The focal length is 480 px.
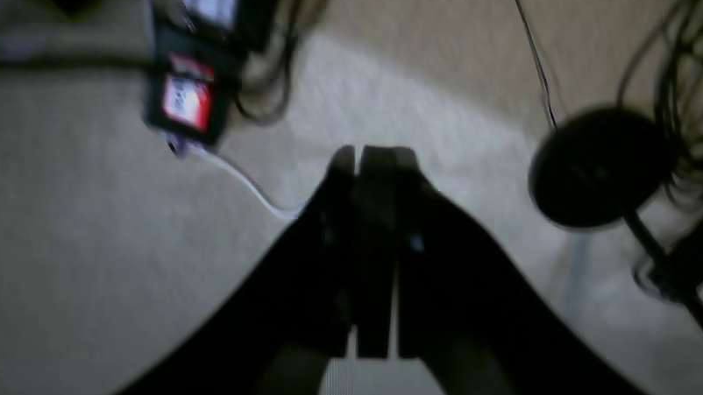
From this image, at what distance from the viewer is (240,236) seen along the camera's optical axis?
343 millimetres

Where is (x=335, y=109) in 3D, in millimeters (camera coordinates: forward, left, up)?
(307, 9, 55)

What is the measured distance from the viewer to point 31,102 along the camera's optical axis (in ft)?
0.975

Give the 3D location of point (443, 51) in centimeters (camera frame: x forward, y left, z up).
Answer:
(28.9, -5.6, 8.7)

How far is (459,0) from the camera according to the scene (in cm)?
27.5

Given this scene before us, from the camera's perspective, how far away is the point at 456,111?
307 mm

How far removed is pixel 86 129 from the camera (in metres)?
0.306

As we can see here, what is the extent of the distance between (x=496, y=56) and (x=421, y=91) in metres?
0.049

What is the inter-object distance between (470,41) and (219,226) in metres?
0.204

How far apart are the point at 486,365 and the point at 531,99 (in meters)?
0.271

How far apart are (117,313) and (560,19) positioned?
37.2 cm

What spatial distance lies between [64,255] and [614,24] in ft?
1.282

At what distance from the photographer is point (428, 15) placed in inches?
10.97

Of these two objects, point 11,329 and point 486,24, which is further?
point 11,329

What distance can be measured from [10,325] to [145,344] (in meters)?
0.099

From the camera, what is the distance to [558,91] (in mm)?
299

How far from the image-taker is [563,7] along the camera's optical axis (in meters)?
0.274

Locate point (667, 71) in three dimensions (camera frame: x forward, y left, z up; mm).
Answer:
(292, -198, 79)

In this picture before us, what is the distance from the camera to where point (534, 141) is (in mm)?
317

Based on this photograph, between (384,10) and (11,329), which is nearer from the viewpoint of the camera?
(384,10)
